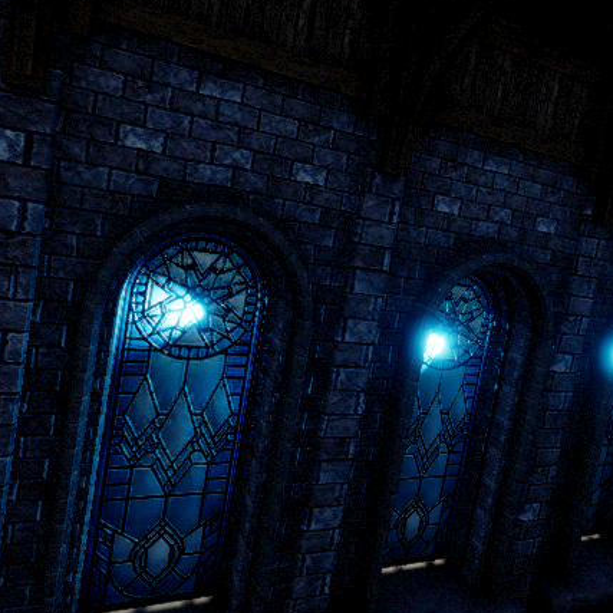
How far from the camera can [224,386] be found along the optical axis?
470cm

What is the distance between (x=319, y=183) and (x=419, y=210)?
44.7 inches

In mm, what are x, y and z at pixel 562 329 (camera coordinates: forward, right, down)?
(5591, 3127, 250)

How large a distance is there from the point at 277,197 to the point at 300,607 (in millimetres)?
4152

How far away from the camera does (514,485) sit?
5.59 m

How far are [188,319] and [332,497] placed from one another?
2.32 metres

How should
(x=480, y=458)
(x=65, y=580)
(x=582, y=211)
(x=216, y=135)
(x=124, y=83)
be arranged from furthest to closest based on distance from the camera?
(x=480, y=458) > (x=582, y=211) > (x=65, y=580) > (x=216, y=135) > (x=124, y=83)

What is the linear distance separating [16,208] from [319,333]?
2.68m

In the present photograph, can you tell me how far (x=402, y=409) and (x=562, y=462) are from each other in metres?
2.94

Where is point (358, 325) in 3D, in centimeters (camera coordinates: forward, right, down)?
(454, 51, 15)

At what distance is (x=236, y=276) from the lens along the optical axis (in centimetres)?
447

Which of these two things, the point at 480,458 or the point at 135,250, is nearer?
the point at 135,250

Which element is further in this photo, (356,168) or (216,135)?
(356,168)

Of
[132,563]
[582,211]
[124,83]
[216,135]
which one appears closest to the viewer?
[124,83]

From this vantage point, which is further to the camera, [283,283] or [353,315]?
[353,315]

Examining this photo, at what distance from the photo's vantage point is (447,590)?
5897mm

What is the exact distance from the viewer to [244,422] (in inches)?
192

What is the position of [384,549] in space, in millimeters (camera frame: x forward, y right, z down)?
(5020, 804, 2444)

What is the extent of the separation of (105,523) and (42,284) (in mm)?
2410

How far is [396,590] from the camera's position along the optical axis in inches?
226

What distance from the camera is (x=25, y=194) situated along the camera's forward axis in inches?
130

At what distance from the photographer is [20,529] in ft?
13.0

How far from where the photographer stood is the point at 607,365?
5833 millimetres
